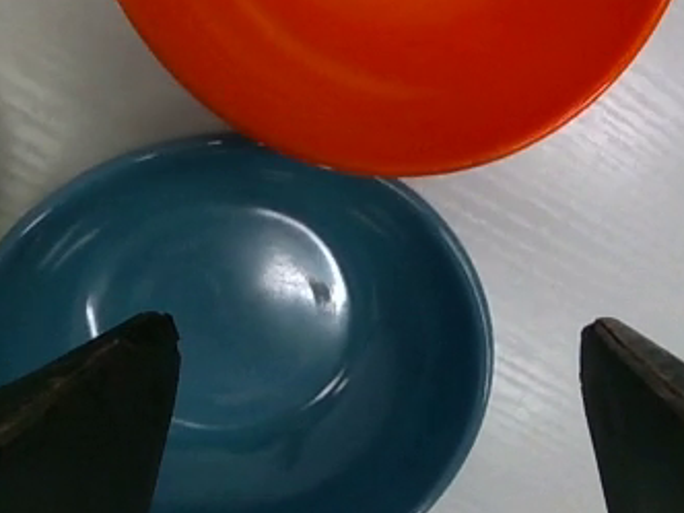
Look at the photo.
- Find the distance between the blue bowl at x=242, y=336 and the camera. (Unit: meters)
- Its depth is about 0.22 m.
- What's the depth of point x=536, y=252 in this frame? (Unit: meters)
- Somewhere near 0.23 m.
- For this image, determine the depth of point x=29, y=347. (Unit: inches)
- Looks like 8 in.
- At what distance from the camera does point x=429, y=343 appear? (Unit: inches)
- 8 in.
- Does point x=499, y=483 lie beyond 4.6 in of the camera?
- Yes
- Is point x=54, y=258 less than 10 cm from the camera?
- No
